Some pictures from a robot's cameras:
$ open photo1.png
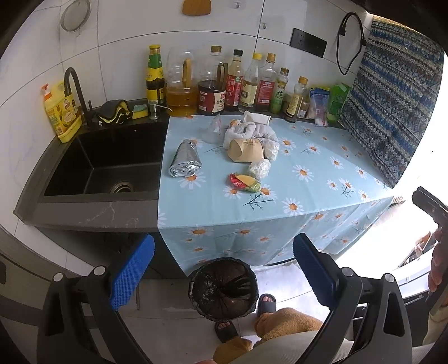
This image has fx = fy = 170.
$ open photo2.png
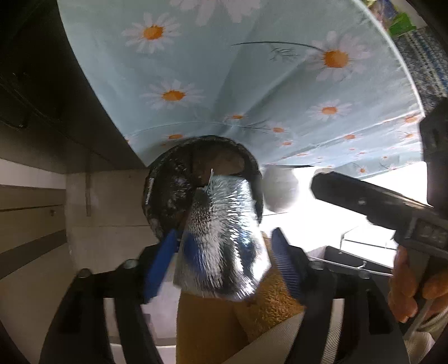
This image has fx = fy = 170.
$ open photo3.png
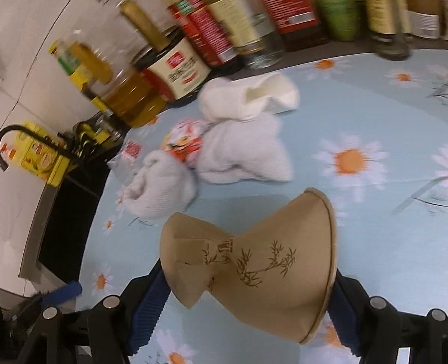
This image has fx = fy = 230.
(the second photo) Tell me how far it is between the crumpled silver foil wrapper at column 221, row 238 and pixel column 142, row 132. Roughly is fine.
0.21 m
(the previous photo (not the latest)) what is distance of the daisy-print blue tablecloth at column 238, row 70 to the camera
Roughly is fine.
0.12 m
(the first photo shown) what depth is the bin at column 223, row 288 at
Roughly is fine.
0.66 m
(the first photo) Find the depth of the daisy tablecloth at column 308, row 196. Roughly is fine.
0.40 m
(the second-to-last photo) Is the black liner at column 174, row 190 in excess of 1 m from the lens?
No
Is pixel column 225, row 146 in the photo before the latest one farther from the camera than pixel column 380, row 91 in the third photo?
Yes
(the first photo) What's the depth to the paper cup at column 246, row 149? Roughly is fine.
0.42 m
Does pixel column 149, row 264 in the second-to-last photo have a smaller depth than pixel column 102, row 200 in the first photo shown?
Yes
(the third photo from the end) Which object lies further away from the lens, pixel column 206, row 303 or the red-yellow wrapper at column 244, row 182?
Pixel column 206, row 303
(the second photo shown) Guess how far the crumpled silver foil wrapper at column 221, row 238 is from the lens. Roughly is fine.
0.10 m
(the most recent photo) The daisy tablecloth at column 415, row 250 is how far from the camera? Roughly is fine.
0.11 m
